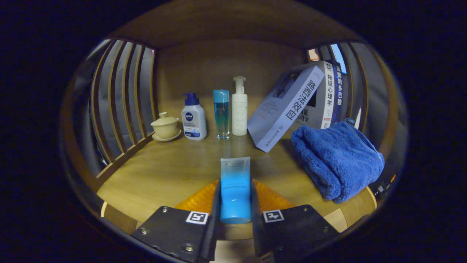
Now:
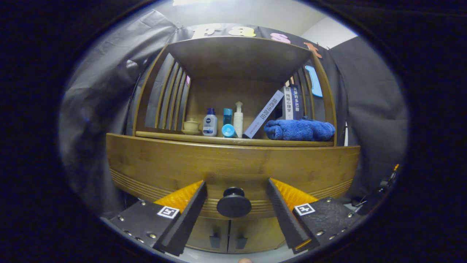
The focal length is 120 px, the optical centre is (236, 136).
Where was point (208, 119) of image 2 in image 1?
[188, 115]
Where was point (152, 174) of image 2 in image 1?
out of view
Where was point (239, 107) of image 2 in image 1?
[240, 84]
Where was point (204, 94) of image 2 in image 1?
[179, 68]
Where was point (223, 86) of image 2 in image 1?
[209, 50]
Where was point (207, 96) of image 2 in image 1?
[184, 70]
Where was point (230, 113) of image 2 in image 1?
[225, 99]
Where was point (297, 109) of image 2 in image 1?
[339, 102]
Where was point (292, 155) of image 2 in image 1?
out of view
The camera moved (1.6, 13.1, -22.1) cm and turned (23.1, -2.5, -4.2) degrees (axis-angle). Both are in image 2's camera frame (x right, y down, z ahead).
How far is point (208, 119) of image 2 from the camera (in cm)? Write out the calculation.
Same point in image 1: (188, 115)
Lens distortion: too large to triangulate
Estimated depth ~ 50.6 cm
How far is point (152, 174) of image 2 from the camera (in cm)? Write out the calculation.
Same point in image 1: out of view, so can't triangulate
Estimated depth ~ 15.4 cm
